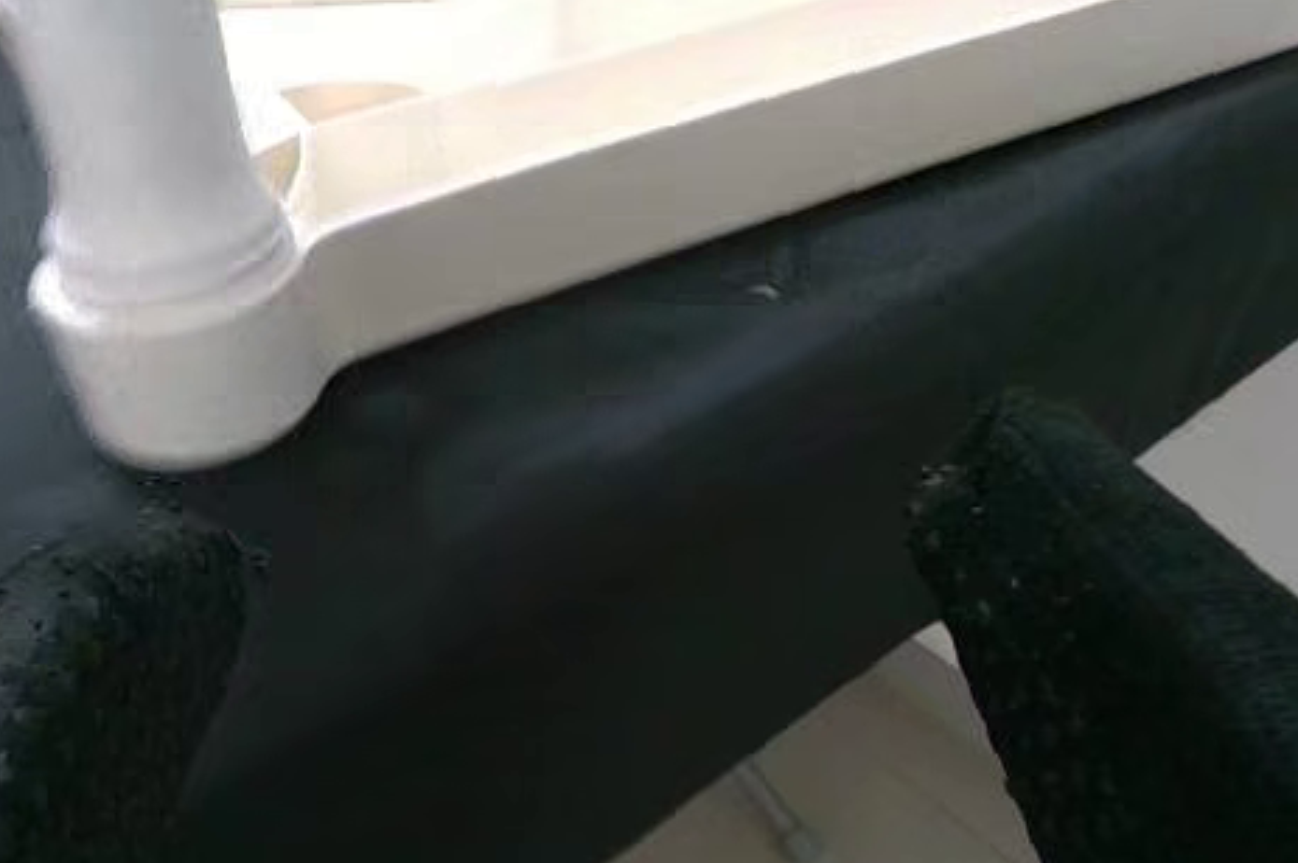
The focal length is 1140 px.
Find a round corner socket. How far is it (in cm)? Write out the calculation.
Position in the image: (194, 382)
Opposite edges: (61, 364), (338, 361)
Span in the image = √((338 − 61)² + (364 − 361)²) = 277 px
Physical span ≈ 5.6 cm
Depth = focal length × physical span ÷ span in the image = 1140 × 5.6 ÷ 277 = 23.0 cm
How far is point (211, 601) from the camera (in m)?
0.09
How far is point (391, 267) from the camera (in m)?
0.24
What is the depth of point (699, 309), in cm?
25.9
